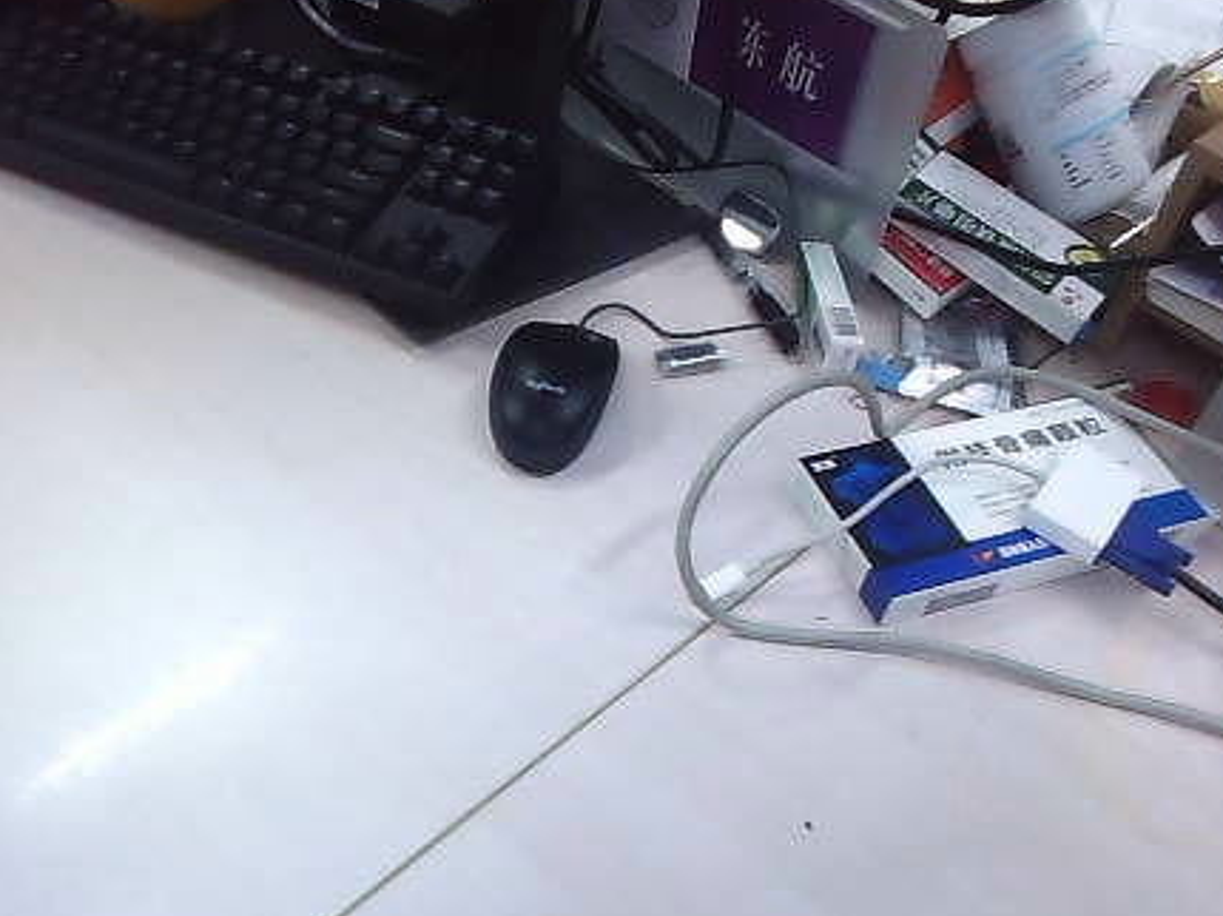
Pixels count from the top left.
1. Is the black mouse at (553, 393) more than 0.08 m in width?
no
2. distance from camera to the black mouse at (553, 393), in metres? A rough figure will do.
0.64 m
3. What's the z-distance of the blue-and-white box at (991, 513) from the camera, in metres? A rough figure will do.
0.64 m
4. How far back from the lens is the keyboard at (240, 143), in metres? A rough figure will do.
0.74 m
